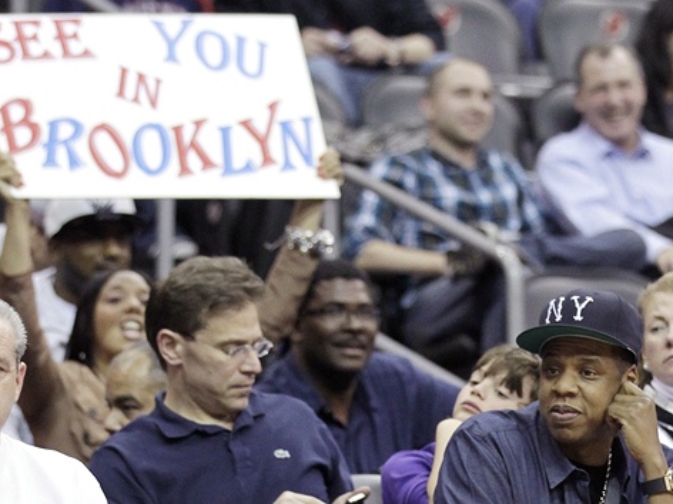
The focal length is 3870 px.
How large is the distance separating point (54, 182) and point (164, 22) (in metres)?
1.25

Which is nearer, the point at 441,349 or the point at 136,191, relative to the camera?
the point at 136,191

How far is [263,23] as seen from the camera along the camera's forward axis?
41.8 ft

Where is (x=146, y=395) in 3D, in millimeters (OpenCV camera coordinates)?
(-550, 414, 11184)

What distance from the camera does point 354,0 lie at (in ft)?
60.5

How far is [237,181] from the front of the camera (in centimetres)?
1199

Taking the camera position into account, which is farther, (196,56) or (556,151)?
(556,151)

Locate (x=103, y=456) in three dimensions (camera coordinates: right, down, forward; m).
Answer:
(-0.59, 0.52, 9.81)

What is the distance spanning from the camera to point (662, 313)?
37.5 feet

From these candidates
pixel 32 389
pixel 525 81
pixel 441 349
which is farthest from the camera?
pixel 525 81

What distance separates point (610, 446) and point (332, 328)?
3505mm

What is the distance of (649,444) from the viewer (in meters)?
8.98

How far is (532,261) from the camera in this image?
15.2m

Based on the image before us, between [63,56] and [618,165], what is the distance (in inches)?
195

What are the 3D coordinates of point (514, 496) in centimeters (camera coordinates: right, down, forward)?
(41, 57, 897)

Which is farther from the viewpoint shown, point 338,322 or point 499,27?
point 499,27

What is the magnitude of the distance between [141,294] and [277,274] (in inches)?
19.0

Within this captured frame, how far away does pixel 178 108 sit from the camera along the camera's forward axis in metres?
12.3

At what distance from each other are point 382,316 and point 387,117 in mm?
2254

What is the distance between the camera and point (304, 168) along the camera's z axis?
12110mm

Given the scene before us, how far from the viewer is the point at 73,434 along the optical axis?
1148cm

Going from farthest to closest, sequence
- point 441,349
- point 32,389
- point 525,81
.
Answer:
point 525,81
point 441,349
point 32,389

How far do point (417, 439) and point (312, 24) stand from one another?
5907mm
